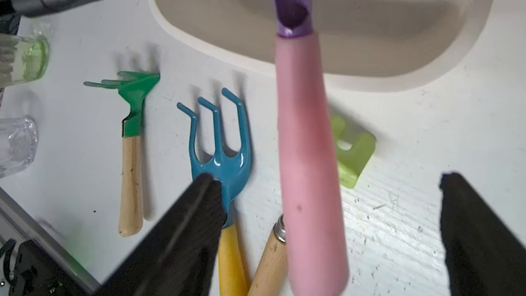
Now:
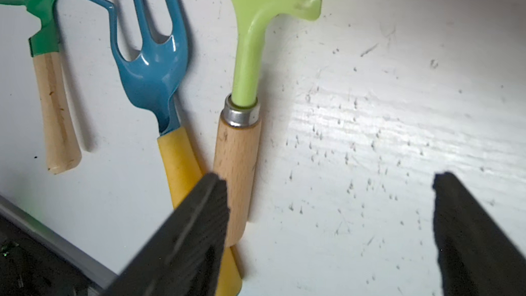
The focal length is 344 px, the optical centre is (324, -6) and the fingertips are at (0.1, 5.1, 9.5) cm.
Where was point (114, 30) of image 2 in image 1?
[193, 134]
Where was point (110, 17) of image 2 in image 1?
[191, 124]
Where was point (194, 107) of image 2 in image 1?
[244, 210]
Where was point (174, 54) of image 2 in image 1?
[239, 168]
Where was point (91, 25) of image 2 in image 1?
[171, 122]
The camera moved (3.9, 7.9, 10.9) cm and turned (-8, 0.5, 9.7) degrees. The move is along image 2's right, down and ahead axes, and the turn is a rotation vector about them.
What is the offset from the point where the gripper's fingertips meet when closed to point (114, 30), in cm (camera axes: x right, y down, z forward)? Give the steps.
Same point in image 1: (193, 134)
Lens distortion: small
With the camera's turn undone = (193, 134) rotated by (8, -0.5, -9.7) degrees = (216, 100)
Disparity in x = 216 - 114 = 102 px
Pixels from centre = 216 - 324 = -108 px
Depth = (focal length * move right - pixels from centre * move ahead) / disparity = (344 * 3.9 - (-108) * 10.9) / 102 = (1341.6 - (-1177.2)) / 102 = 2518.8 / 102 = 24.7 cm
Right of the camera ≈ -15.2 cm
Down from the camera ≈ 2.4 cm
Offset = (right, down, depth) - fingertips = (-15.2, 2.4, 24.7) - (0.1, 5.1, 9.5) = (-15.3, -2.7, 15.2) cm
Would closing now pinch that exact spot? no
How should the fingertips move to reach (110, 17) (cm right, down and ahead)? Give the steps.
Same point in image 1: (191, 124)
Lens distortion: small
With the camera's turn undone = (191, 124) rotated by (8, -0.5, -9.7) degrees = (213, 92)
Disparity in x = 213 - 110 = 103 px
Pixels from centre = 213 - 324 = -111 px
Depth = (focal length * move right - pixels from centre * move ahead) / disparity = (344 * 3.9 - (-111) * 10.9) / 103 = (1341.6 - (-1209.9)) / 103 = 2551.5 / 103 = 24.8 cm
Right of the camera = (x - centre x) * depth / focal length = (110 - 324) * 24.8 / 344 = -15.4 cm
Down from the camera = (y - centre y) * depth / focal length = (17 - (-6)) * 24.8 / 344 = 1.7 cm
Offset = (right, down, depth) - fingertips = (-15.4, 1.7, 24.8) - (0.1, 5.1, 9.5) = (-15.5, -3.4, 15.3) cm
Would closing now pinch that exact spot? no
